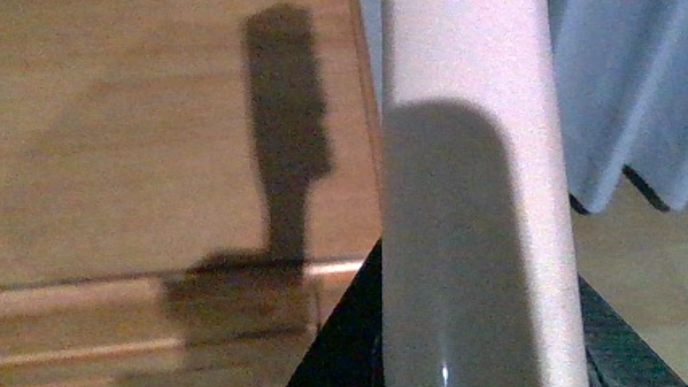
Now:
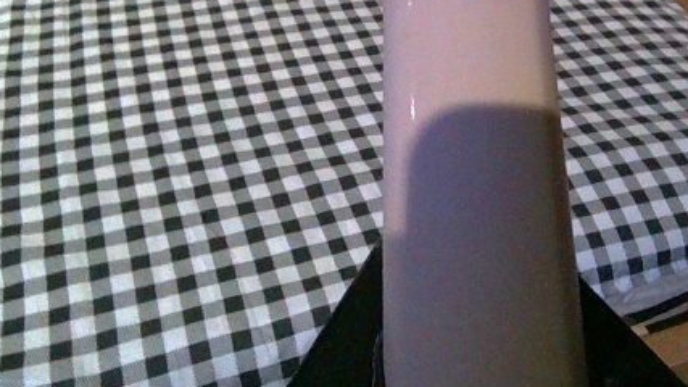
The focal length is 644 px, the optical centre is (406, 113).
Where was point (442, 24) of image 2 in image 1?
moved
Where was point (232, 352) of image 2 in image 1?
out of view
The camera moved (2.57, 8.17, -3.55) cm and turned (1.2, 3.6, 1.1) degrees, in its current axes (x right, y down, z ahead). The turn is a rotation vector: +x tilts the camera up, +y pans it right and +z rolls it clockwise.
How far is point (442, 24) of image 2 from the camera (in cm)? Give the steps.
Match in image 1: it moved, so can't triangulate
Depth by eye ≈ 8.0 cm
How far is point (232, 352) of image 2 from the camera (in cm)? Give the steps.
Match in image 1: out of view, so can't triangulate
Depth by eye ≈ 32.4 cm
